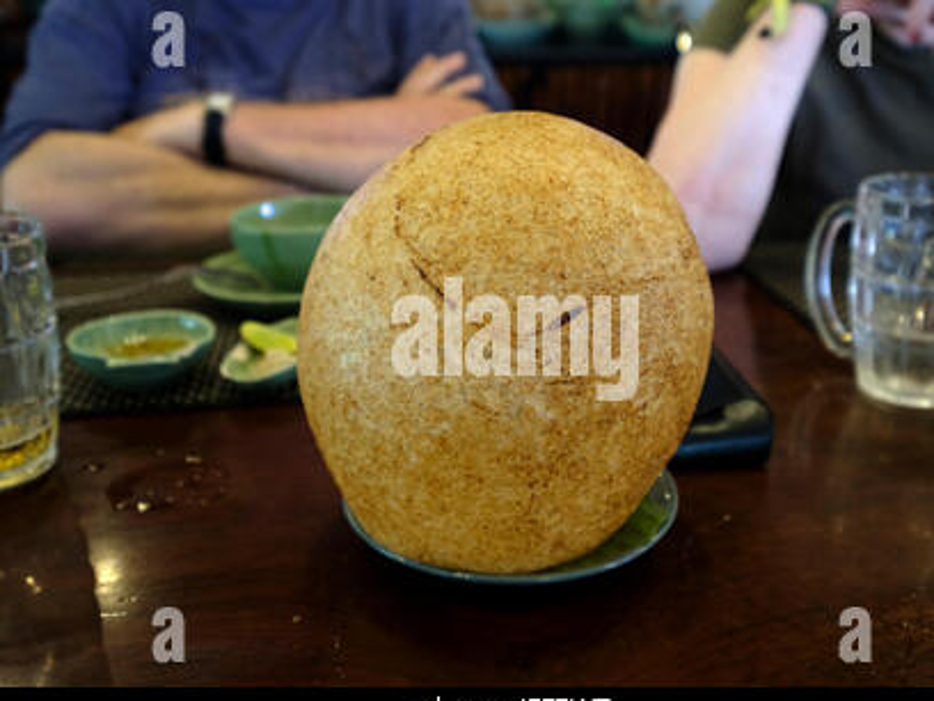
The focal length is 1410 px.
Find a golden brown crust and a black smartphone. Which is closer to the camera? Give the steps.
Golden brown crust: at (502, 429), depth ≈ 52.2 cm
Black smartphone: at (726, 422), depth ≈ 65.8 cm
Depths: 52.2 < 65.8
Closer to the camera: golden brown crust
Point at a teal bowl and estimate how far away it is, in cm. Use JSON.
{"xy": [140, 347], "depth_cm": 77.9}
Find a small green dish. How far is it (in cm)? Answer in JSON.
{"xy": [575, 569], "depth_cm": 55.2}
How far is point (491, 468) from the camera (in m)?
0.528
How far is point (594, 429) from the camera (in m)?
0.530
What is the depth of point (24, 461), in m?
0.653
